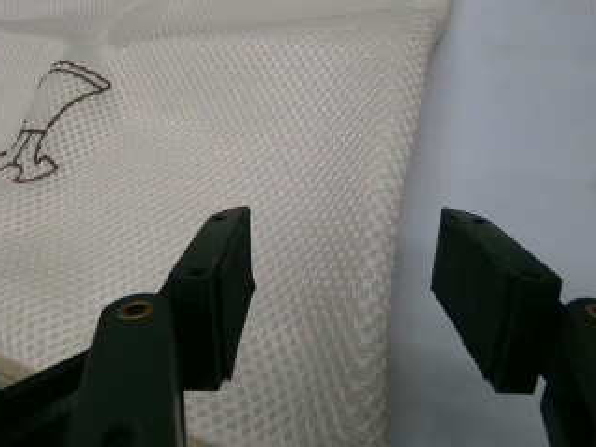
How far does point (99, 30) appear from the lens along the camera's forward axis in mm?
255

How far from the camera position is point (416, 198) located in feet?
0.535

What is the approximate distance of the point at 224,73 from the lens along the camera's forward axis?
21.9 centimetres

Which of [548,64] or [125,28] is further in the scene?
[125,28]

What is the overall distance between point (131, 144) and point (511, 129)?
0.591 feet

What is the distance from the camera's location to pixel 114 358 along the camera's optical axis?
0.181 ft

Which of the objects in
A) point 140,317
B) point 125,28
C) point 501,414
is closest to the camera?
point 140,317

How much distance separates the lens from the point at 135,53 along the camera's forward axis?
230mm

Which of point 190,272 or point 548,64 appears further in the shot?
point 548,64

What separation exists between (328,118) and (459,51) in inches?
3.20

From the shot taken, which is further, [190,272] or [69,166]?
[69,166]

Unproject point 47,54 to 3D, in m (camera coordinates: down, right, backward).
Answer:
(-0.100, -0.148, -0.241)

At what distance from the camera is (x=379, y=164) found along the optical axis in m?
0.169

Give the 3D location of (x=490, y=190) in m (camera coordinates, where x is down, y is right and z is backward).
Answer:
(-0.013, 0.077, -0.160)

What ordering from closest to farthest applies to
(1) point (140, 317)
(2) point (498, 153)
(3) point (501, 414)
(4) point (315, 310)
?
(1) point (140, 317), (3) point (501, 414), (4) point (315, 310), (2) point (498, 153)

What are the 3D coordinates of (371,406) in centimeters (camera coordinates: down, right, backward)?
(5.5, 2.2, -12.1)

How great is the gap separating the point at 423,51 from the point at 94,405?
0.659ft

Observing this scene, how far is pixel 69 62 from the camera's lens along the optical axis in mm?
226

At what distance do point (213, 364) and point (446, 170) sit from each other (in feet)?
0.434

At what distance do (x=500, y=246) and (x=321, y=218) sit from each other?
0.296 feet

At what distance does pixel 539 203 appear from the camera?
15.4 cm

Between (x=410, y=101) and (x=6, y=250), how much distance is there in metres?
0.188

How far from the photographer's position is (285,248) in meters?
0.159
